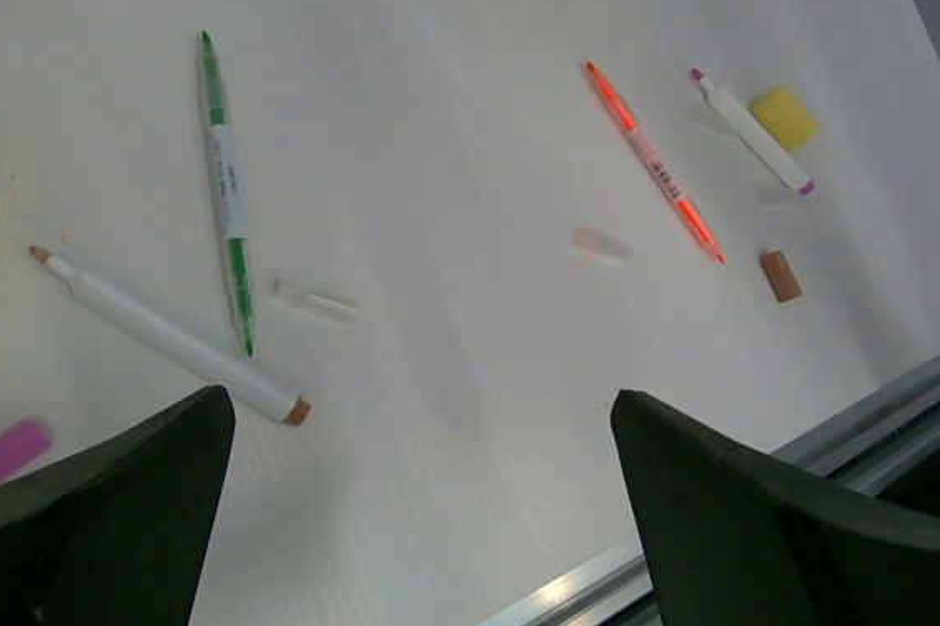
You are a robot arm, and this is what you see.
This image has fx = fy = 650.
**Question:** To give the white pen at (x=252, y=387) more sideways clearance from the orange-red pen at (x=621, y=112), which way should the white pen at (x=252, y=387) be slid in the image, left or right?
**Answer:** left

**Question:** If the arm is centered on the orange-red pen at (x=621, y=112) and needs to be centered on the white pen at (x=252, y=387), does it move right or left in the camera view?
**Answer:** left

